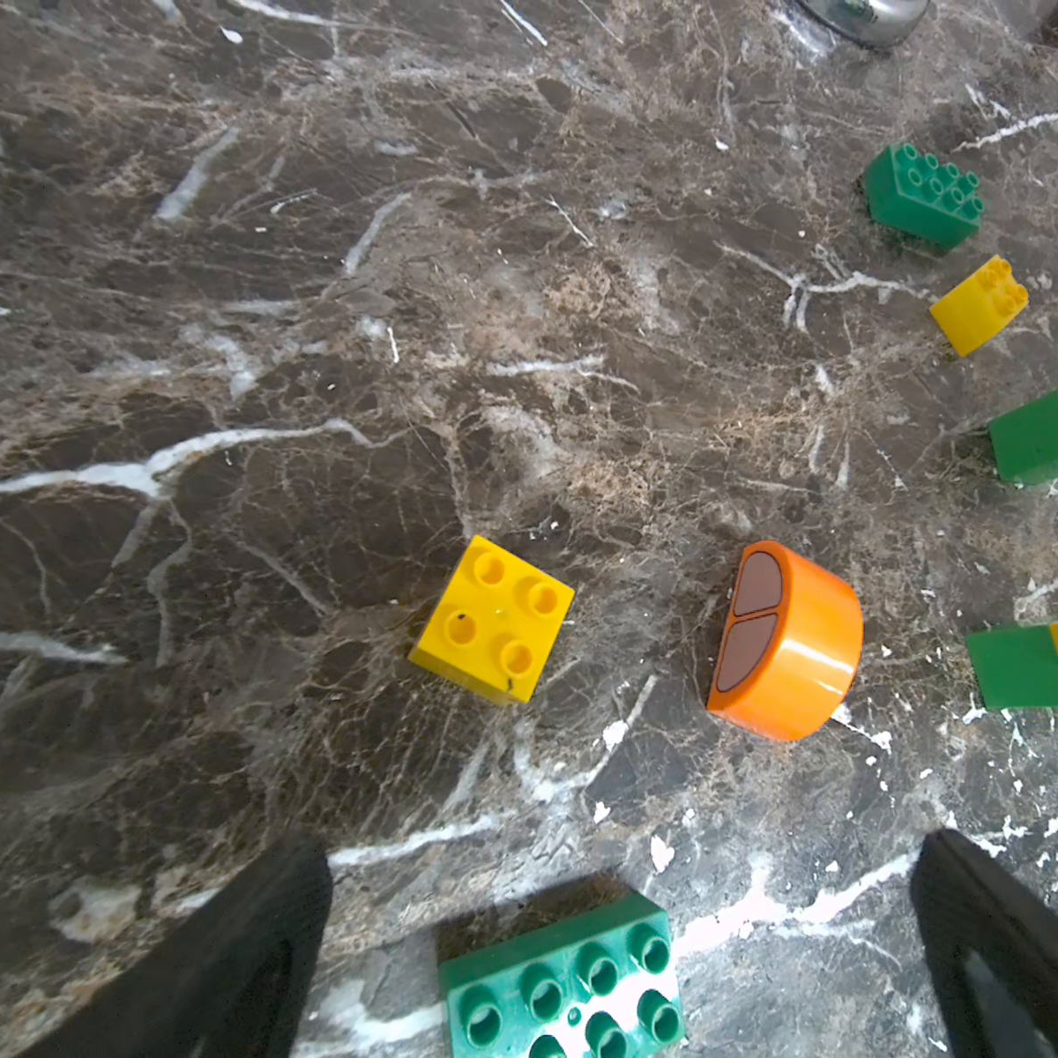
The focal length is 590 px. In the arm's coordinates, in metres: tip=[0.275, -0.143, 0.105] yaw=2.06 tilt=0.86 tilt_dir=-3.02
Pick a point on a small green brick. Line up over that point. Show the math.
Small green brick: at (569, 989)
Where the gripper would land: (495, 805)
Gap right in the image ≈ 0.020 m
Gap up in the image ≈ -0.042 m
Image right, in the arm's axes = (cos(yaw), sin(yaw)) = (cos(2.06), sin(2.06)) = (-0.470, 0.883)
Image up, in the arm's axes = (-sin(yaw), cos(yaw)) = (-0.883, -0.470)
Move = gap right × image right + gap up × image up = 0.020 × (-0.470, 0.883) + (-0.042) × (-0.883, -0.470) = (0.028, 0.037) m
New position = tip + move = (0.275, -0.143) + (0.028, 0.037) = (0.303, -0.106) m
Length of the move = √(0.028² + 0.037²) = 0.046 m
Lined up to begin with (within 0.02 m)? 0.046 ≥ 0.02, so no
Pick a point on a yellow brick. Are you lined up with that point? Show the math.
Yellow brick: at (487, 641)
Where the gripper would land: (495, 805)
Gap right in the image ≈ -0.012 m
Gap up in the image ≈ 0.041 m
Image right, in the arm's axes = (cos(yaw), sin(yaw)) = (cos(2.06), sin(2.06)) = (-0.470, 0.883)
Image up, in the arm's axes = (-sin(yaw), cos(yaw)) = (-0.883, -0.470)
Move = gap right × image right + gap up × image up = -0.012 × (-0.470, 0.883) + 0.041 × (-0.883, -0.470) = (-0.031, -0.030) m
New position = tip + move = (0.275, -0.143) + (-0.031, -0.030) = (0.244, -0.173) m
Length of the move = √((-0.031)² + (-0.030)²) = 0.043 m
Lined up (within 0.02 m)? 0.043 ≥ 0.02, so no
